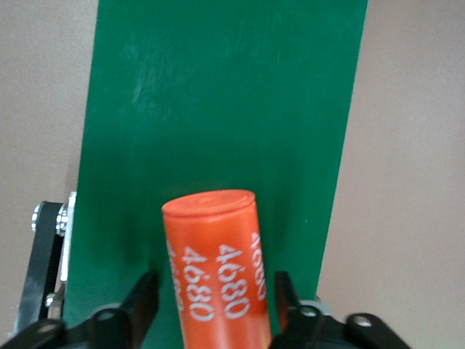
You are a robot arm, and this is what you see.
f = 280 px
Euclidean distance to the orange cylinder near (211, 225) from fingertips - 62mm.
